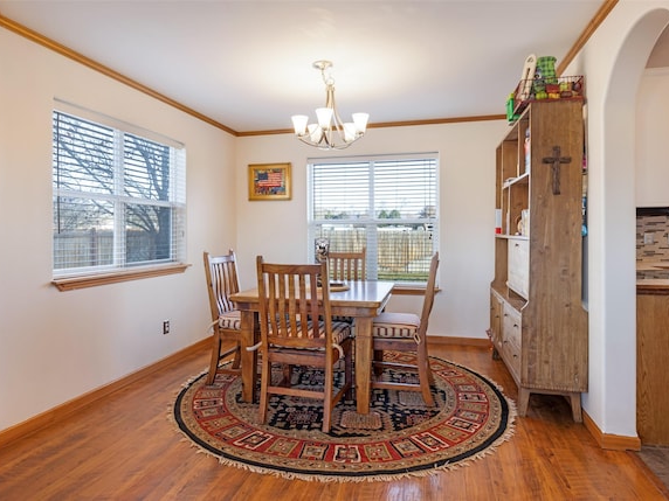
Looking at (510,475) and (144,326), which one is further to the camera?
(144,326)

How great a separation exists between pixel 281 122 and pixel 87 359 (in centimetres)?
290

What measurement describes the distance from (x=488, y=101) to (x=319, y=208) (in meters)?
2.06

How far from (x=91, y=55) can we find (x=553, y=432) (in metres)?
3.73

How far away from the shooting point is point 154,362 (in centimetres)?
360

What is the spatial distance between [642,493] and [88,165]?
3.67 meters

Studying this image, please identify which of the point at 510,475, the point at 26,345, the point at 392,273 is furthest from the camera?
the point at 392,273

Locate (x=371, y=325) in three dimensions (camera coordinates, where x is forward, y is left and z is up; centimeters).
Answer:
(269, -23, -47)

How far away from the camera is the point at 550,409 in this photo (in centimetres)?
283

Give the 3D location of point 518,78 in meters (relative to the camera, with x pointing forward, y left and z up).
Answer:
(3.33, -1.41, 1.31)

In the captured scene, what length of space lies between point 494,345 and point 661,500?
76.3 inches

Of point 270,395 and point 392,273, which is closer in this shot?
point 270,395

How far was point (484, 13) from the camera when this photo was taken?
7.68 feet

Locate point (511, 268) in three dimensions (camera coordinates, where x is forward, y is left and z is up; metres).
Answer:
(3.39, -1.38, -0.14)

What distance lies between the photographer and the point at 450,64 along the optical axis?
3050mm

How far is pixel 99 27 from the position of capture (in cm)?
246

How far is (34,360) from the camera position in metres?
2.54

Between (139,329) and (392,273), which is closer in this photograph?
(139,329)

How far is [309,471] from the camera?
2086 mm

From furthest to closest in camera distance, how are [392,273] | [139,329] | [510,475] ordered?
1. [392,273]
2. [139,329]
3. [510,475]

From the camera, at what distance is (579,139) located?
2.55 meters

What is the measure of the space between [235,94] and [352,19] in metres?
1.56

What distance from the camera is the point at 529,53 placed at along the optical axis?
287cm
